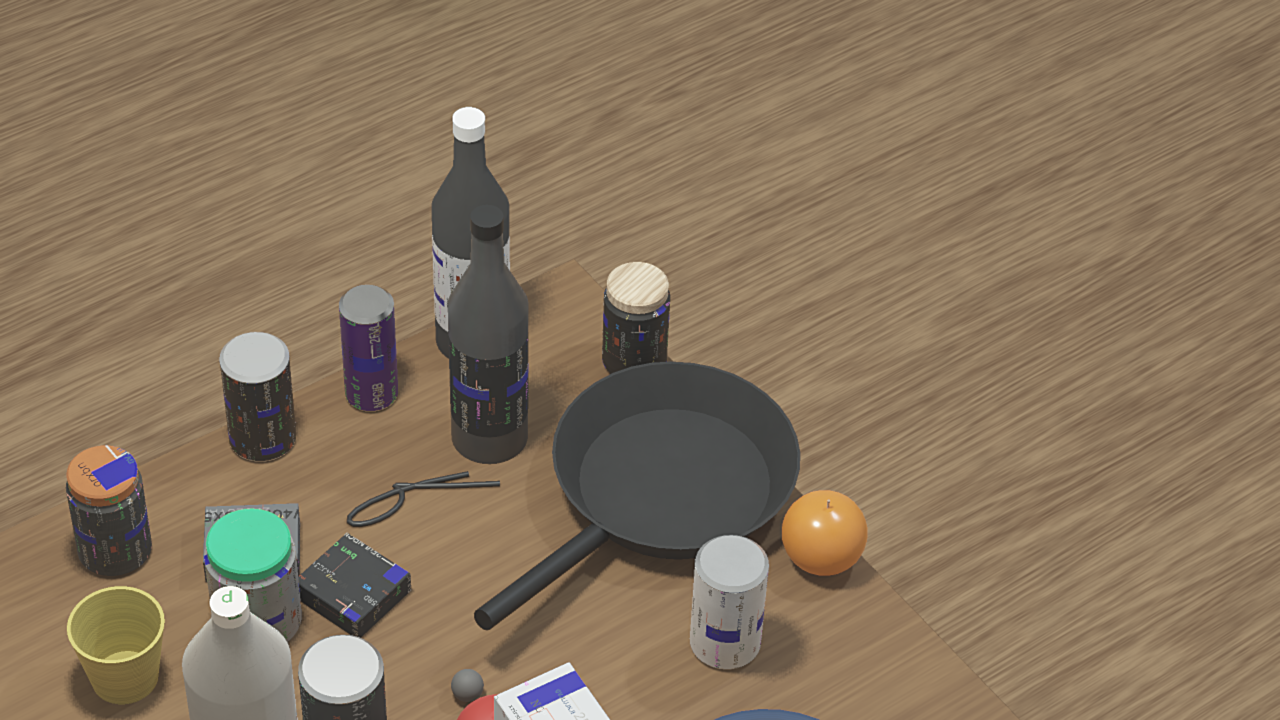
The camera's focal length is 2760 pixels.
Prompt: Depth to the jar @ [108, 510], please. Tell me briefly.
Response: Close to 2.52 metres.

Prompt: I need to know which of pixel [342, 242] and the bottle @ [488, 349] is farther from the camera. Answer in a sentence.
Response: Pixel [342, 242] is the farther one.

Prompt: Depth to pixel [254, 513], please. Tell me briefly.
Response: 2.49 metres.

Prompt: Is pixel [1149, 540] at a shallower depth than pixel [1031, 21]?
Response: yep

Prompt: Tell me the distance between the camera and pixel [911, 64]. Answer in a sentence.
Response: Pixel [911, 64] sits about 4.55 metres away.

